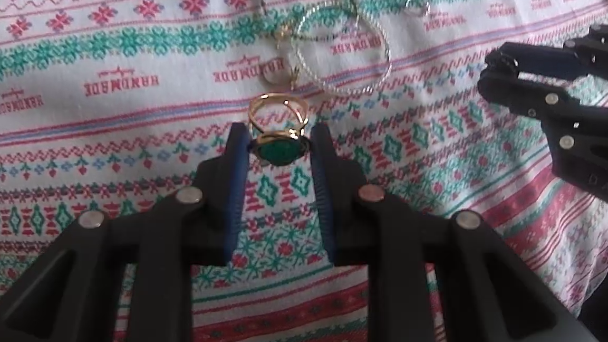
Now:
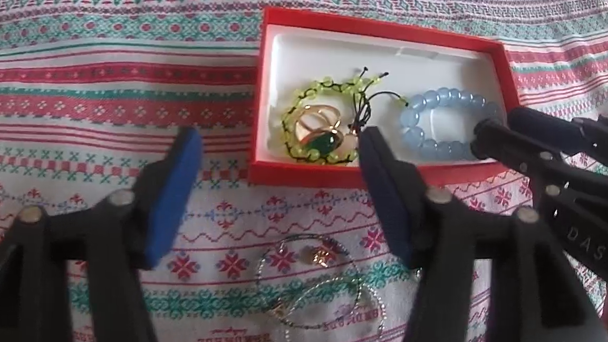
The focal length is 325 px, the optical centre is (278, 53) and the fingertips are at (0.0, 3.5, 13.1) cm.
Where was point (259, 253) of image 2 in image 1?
out of view
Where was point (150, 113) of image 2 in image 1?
out of view
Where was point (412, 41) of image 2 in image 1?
out of view
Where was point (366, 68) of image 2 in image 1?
out of view
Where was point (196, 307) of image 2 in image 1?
[209, 39]
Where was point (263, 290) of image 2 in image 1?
[269, 14]
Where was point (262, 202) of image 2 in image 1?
out of view
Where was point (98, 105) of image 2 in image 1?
out of view
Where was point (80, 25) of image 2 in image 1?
out of view
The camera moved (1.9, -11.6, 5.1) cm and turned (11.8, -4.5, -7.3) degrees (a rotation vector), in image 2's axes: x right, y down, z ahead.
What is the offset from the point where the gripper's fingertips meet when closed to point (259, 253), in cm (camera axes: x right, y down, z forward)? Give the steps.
Same point in image 1: out of view, so can't triangulate
Depth by eye ≈ 16.2 cm
Right of the camera ≈ -1.1 cm
Down from the camera ≈ 11.5 cm
From the fingertips = (right, down, depth) - fingertips = (-1.1, 11.5, 16.2) - (0.0, 3.5, 13.1) = (-1.1, 8.0, 3.1) cm
Between the fingers? no
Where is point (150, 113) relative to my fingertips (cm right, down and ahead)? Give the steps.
Same point in image 1: out of view, so can't triangulate
Depth by eye ≈ 19.7 cm
Right of the camera ≈ -8.3 cm
Down from the camera ≈ 3.9 cm
From the fingertips = (right, down, depth) - fingertips = (-8.3, 3.9, 19.7) - (0.0, 3.5, 13.1) = (-8.3, 0.4, 6.6) cm
Between the fingers? no
